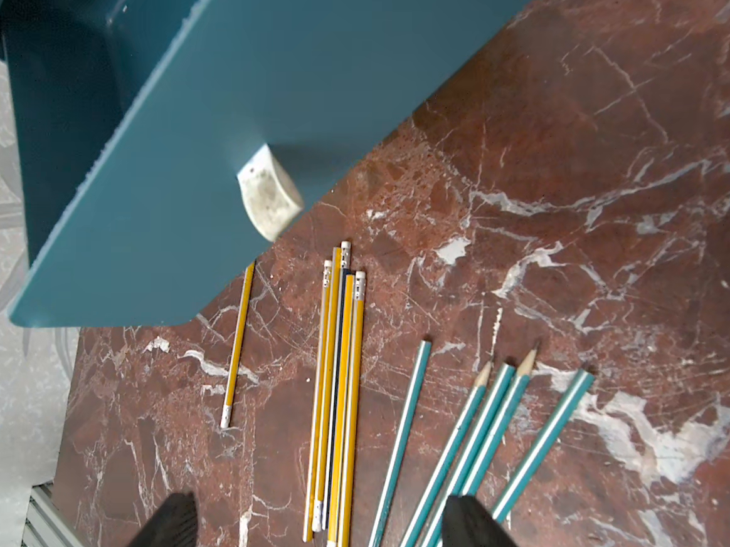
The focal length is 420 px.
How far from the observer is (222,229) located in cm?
13.8

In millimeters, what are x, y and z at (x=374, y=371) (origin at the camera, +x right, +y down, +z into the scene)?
(4, 63, 294)

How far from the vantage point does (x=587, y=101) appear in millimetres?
246

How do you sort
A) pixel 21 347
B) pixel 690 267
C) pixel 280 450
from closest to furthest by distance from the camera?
pixel 690 267, pixel 280 450, pixel 21 347

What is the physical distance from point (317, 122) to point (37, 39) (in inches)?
7.25

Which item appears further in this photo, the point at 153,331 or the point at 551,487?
the point at 153,331

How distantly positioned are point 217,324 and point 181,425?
10.4 centimetres

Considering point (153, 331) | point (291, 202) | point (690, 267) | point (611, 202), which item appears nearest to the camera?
point (291, 202)

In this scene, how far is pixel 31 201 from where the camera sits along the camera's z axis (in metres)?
0.150

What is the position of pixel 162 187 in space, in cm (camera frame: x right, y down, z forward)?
(-5.6, -2.2, 11.0)

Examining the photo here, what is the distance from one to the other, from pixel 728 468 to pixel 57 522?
68.5 centimetres

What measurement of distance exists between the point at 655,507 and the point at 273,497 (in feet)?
0.797

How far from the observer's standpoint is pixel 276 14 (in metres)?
0.085

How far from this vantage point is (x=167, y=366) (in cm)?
43.2

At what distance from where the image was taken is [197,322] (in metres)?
0.413

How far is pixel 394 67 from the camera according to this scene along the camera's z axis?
0.368 feet

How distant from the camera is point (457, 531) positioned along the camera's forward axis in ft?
0.293

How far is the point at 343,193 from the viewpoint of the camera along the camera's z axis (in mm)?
332

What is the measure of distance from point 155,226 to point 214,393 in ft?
0.975

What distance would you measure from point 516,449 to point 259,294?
0.747ft

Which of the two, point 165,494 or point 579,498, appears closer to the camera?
point 579,498

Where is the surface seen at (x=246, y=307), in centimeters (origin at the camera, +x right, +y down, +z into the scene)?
(-10.8, 2.8, 37.0)
